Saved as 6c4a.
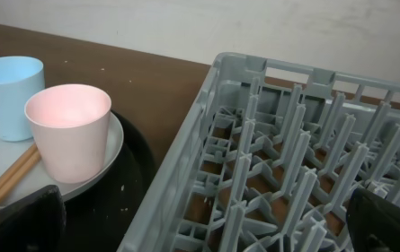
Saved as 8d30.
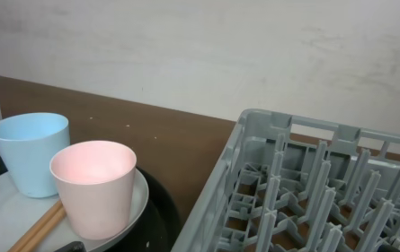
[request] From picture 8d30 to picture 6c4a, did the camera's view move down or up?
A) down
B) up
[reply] A)
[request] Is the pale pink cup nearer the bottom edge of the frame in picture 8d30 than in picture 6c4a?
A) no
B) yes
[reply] B)
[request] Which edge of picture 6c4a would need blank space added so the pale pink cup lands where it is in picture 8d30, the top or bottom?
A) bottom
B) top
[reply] B)
